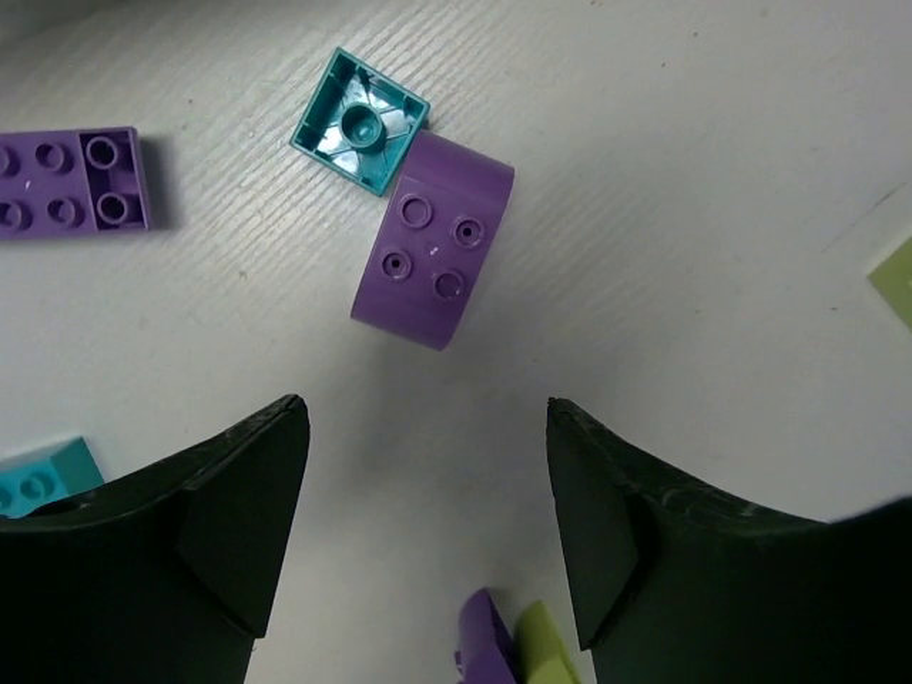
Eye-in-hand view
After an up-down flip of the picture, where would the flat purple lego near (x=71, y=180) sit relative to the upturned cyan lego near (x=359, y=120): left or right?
Left.
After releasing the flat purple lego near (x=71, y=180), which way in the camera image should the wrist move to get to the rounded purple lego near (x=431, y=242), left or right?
Right.
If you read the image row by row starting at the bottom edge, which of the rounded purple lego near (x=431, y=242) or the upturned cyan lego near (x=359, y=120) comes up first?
The rounded purple lego.
